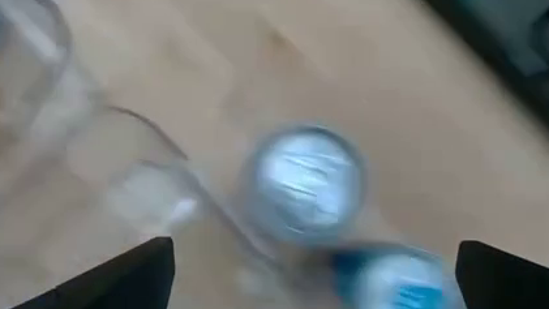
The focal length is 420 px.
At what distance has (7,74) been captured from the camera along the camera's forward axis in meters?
0.311

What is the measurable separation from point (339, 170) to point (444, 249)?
0.179m

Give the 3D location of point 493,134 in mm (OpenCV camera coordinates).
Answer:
(187, -16, 360)

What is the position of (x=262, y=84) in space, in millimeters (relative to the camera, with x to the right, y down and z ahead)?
(-9, -55, 338)

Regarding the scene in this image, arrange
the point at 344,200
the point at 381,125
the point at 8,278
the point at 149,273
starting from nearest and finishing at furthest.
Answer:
the point at 149,273 → the point at 344,200 → the point at 8,278 → the point at 381,125

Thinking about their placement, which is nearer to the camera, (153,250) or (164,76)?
(153,250)

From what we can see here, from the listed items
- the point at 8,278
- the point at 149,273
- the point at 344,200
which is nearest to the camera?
the point at 149,273

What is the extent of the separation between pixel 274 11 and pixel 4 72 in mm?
209

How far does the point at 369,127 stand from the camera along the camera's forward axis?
34.5cm

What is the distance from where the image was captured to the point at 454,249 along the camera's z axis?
33.9 cm

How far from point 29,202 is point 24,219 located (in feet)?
0.041

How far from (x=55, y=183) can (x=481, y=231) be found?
1.100ft

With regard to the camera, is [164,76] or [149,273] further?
[164,76]

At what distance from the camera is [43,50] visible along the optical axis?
0.318 m

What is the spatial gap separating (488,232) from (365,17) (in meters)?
0.206

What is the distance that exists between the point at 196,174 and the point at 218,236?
1.96 inches

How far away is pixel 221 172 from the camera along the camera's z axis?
12.67 inches

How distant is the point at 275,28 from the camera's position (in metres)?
0.347

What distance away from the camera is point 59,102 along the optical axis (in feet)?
1.028

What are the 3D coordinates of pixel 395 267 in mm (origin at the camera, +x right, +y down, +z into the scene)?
(56, 53, 194)

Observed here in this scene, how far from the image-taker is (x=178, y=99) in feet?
1.070

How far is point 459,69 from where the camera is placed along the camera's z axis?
365mm

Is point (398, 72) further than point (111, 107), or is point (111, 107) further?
point (398, 72)
